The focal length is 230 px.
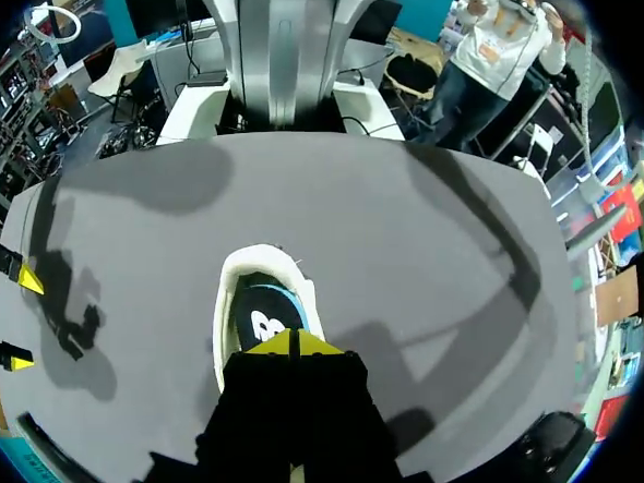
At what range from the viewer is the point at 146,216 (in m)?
0.24

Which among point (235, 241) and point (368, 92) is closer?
point (235, 241)

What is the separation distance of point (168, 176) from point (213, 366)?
0.866ft

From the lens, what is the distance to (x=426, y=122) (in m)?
1.01

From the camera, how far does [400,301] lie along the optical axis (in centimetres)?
25.8

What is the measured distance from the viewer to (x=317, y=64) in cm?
48.9

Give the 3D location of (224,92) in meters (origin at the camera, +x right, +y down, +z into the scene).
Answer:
(-0.357, -0.572, 0.685)

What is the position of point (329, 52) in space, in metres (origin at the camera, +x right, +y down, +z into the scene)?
(0.030, -0.507, 0.467)

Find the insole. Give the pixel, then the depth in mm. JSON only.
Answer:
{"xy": [261, 320], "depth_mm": 155}

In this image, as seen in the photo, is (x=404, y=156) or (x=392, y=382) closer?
(x=392, y=382)

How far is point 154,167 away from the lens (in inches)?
10.77

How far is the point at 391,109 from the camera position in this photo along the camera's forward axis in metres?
1.54

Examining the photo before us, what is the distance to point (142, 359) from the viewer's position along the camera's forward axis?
0.18m

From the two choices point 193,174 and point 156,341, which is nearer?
point 156,341

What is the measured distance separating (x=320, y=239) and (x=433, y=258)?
0.515ft

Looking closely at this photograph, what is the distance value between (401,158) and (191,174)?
12.70 inches

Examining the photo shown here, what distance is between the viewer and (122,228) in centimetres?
23.0

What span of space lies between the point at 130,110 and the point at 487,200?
2.43 m
